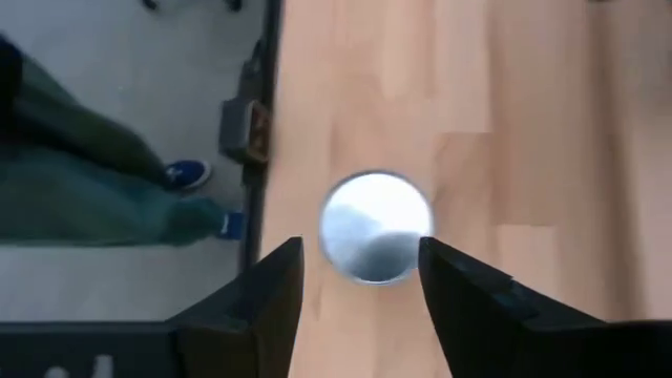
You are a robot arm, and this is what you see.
> So how far is the surface at (544, 110) from the surface at (499, 47)? Reply in plain English.
Best guess: 0.069m.
> Ranking the surface at (295, 350) and the surface at (484, 361) by distance from the camera, which comes out farther? Reply in plain English.
It would be the surface at (295, 350).
> Check: the surface at (385, 248) nearer than 0.3m to camera?
yes
> Looking at this photo, what's the depth of the surface at (295, 177)? Reply in plain English.
It's 0.303m away.
> Does the gap between the lens and the surface at (460, 239) exceed 0.1m?
yes
> Estimate the distance from the camera to the surface at (499, 47). Reply in plain English.
The camera is 0.301m from the surface at (499, 47).
